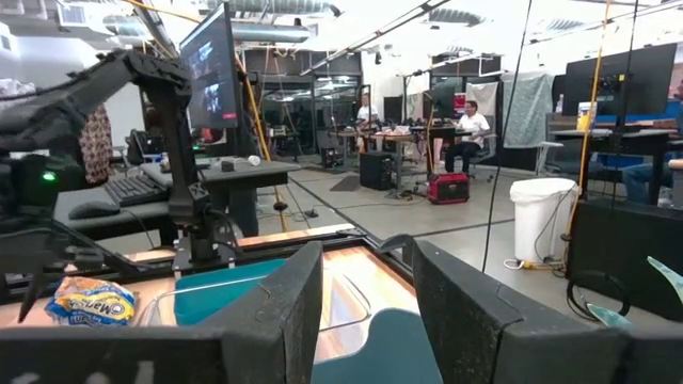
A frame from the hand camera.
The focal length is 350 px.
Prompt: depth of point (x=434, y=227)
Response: About 342.7 centimeters.

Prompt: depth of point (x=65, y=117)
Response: About 44.9 centimeters.

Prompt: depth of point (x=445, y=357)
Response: About 8.4 centimeters.

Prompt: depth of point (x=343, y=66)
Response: About 580.0 centimeters.

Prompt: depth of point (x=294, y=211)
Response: About 400.1 centimeters.

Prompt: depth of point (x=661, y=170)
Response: About 235.4 centimeters.

